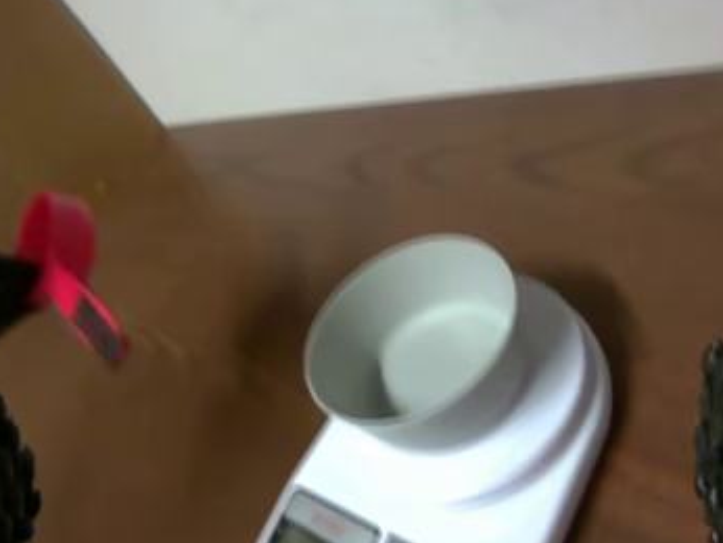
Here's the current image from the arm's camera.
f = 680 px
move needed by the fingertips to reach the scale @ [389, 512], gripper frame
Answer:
25 mm right, 217 mm down and 174 mm forward
